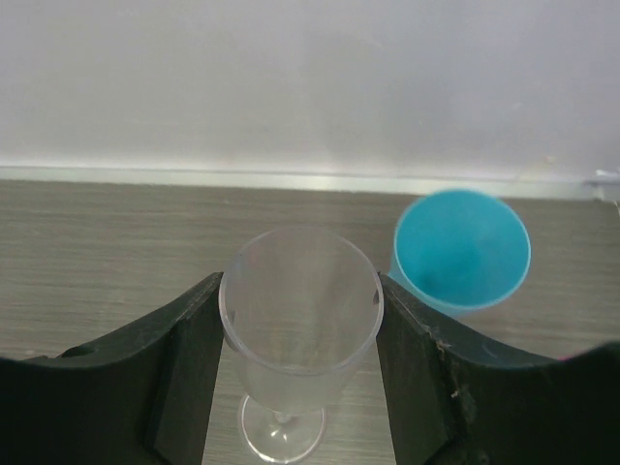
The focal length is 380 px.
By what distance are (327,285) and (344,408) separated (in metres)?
0.250

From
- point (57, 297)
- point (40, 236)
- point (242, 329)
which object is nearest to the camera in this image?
point (242, 329)

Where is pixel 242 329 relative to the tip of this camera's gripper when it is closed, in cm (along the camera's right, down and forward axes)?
(-2.3, 2.0, 0.4)

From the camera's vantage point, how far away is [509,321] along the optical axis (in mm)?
377

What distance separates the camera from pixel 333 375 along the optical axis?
0.412 ft

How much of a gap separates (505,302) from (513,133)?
168 millimetres

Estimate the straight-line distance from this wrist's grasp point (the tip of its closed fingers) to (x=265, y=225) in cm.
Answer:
29.5

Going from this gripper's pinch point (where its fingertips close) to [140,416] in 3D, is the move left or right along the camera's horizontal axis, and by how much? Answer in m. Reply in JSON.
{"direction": "left", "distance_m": 0.029}

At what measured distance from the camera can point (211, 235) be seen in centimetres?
44.1

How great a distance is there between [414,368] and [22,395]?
0.080 meters

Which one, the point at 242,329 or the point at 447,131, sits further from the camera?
the point at 447,131

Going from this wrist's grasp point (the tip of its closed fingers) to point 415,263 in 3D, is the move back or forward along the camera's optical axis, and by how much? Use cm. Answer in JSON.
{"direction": "forward", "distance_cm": 16.4}

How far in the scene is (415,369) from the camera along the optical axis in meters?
0.095

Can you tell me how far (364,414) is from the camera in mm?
361

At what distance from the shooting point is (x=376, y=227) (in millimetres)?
425

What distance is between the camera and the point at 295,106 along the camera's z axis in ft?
1.169

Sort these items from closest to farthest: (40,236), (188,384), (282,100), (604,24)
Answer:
(188,384)
(604,24)
(282,100)
(40,236)

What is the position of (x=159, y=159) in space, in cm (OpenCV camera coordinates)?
(-18.1, -9.7, 47.2)

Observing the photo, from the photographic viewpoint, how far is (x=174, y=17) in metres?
0.276

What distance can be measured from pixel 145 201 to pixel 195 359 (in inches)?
15.82

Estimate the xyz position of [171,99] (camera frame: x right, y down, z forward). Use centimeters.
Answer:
(-12.7, -13.2, 36.3)

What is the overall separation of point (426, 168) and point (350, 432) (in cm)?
29.1

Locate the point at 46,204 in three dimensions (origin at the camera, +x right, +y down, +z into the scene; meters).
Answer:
(-0.328, -0.041, 0.479)

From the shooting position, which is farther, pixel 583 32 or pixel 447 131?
pixel 447 131

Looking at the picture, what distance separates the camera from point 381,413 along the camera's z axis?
36.0 centimetres

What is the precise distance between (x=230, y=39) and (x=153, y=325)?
0.263 m

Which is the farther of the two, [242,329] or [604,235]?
[604,235]
